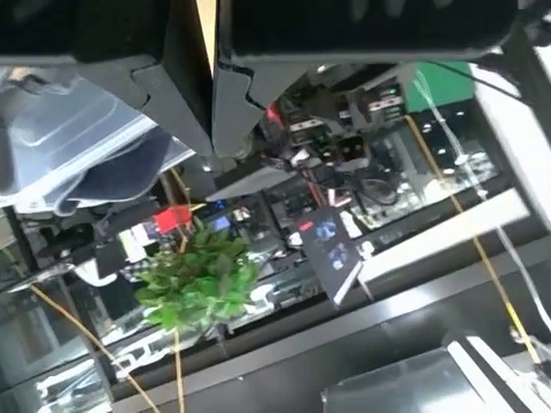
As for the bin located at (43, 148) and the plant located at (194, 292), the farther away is the plant.
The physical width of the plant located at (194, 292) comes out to 22.0 centimetres.
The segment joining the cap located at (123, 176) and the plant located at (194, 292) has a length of 26.6 centimetres.
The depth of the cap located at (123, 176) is 45.6 centimetres.
